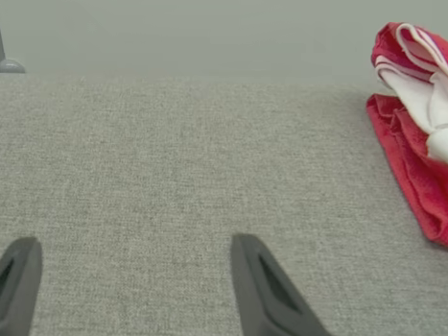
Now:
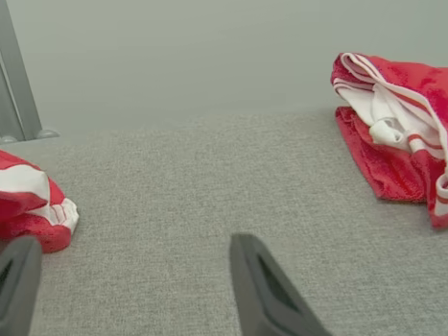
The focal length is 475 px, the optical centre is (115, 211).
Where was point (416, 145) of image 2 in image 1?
out of view
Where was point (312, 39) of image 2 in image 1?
[331, 5]
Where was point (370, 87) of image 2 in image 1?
[427, 77]
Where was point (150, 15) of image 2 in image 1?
out of view
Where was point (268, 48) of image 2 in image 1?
[280, 7]
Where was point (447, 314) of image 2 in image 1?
out of view
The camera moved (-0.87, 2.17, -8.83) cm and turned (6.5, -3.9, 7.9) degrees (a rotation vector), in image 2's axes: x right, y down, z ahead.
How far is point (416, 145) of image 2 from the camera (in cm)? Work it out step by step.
Same point in image 1: out of view, so can't triangulate
Depth by eye ≈ 26.2 cm
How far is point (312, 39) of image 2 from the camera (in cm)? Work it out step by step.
Same point in image 1: (331, 5)
Lens distortion: small
Corrected for the turn = (331, 5) rotated by (-6.5, 3.9, -7.9) degrees = (334, 32)
Disparity in x = 334 − 312 = 22 px
Pixels from centre = 334 − 115 = 219 px
Depth = (focal length × move right − pixels from centre × move ahead) / disparity = (475 × (-0.87) − 219 × (-8.83)) / 22 = (-413.25 − (-1933.77)) / 22 = 1520.52 / 22 = 69.1 cm
